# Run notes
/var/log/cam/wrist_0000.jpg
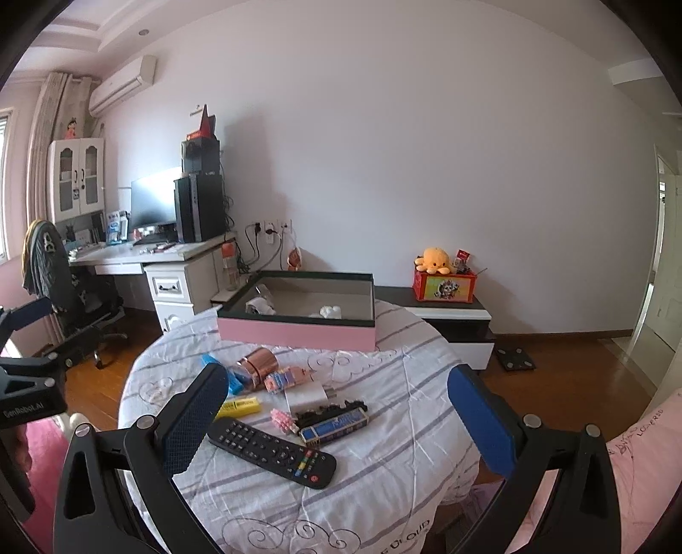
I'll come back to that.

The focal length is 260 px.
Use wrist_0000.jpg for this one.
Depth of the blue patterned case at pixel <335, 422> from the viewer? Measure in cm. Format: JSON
{"answer_cm": 27.3}
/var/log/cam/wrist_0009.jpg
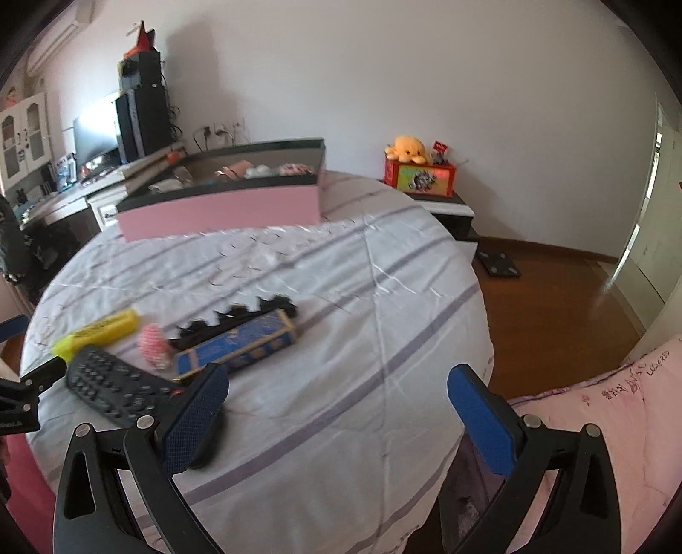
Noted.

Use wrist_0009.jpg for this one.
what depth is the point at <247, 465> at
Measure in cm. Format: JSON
{"answer_cm": 10.1}
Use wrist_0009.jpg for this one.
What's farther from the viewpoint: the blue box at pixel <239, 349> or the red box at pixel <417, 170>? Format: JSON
{"answer": "red box"}
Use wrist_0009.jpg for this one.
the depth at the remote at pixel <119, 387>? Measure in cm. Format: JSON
{"answer_cm": 11.3}
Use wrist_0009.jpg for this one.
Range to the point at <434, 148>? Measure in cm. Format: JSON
{"answer_cm": 116.4}
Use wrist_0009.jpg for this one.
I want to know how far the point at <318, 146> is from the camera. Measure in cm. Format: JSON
{"answer_cm": 42.2}
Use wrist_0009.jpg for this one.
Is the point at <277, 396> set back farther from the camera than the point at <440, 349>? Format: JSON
{"answer": false}
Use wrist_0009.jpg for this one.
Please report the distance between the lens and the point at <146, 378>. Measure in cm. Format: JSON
{"answer_cm": 12.2}
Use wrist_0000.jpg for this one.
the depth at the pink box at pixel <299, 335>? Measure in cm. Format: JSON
{"answer_cm": 43.1}
